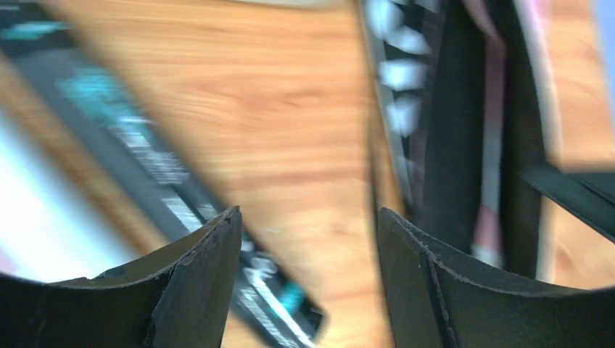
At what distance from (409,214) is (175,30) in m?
0.337

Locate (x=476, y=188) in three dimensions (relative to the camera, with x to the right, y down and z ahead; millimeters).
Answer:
(204, 14, 389)

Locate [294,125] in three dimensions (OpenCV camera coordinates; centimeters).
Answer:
(-2.2, -5.9, 36.4)

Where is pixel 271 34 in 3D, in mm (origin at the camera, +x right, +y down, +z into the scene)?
(-49, -168, 369)

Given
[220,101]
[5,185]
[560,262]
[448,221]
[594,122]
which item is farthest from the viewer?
[594,122]

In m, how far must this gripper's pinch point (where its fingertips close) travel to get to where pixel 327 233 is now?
0.218

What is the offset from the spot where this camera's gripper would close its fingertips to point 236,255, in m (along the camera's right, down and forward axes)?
(-0.032, 0.017, -0.013)

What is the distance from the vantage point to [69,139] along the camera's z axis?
0.301m

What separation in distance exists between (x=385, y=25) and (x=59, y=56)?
1.101 feet

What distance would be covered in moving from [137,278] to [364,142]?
340 millimetres

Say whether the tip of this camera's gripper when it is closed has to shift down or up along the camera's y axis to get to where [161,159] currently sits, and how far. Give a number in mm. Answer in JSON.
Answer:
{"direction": "up", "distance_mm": 33}

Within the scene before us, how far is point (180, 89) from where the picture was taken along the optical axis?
334 mm

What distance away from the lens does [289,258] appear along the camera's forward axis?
1.137 ft

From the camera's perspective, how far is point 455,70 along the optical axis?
15.72 inches

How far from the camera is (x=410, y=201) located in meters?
0.373

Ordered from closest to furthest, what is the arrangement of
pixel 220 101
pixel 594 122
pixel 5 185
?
pixel 5 185, pixel 220 101, pixel 594 122

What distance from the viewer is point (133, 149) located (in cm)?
25.7

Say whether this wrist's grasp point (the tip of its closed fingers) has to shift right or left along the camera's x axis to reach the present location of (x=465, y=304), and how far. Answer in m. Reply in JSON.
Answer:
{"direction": "right", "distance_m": 0.033}

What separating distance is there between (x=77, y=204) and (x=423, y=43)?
1.332 feet

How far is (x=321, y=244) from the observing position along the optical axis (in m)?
0.358

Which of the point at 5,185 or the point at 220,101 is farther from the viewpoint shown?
the point at 220,101

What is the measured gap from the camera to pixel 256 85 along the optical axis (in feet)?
1.172

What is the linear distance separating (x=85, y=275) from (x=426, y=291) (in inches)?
10.53

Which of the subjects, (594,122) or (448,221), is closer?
(448,221)

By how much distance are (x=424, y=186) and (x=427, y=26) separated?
0.668 feet

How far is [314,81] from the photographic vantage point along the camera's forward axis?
1.238ft

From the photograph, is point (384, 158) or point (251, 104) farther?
point (384, 158)
